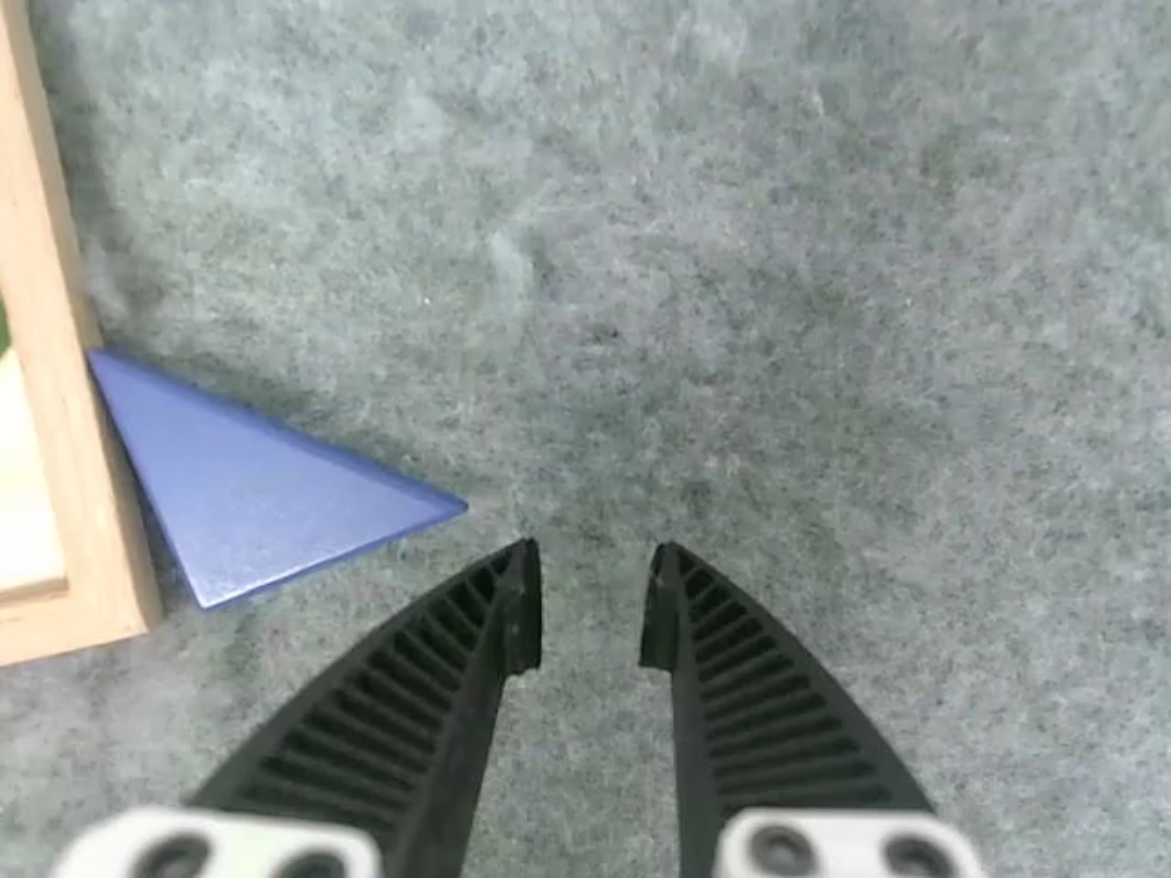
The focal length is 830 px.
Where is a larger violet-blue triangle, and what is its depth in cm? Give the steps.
Location: (247, 496)
Edges: (204, 605), (280, 425)
Size in the image = √((280 − 204)² + (605 − 425)²) = 195 px
True size ≈ 3.2 cm
Depth = focal length × true size / size in the image = 830 × 3.2 / 195 = 13.6 cm
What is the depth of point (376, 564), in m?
0.150
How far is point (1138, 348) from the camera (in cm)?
16.4
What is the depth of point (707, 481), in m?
0.155
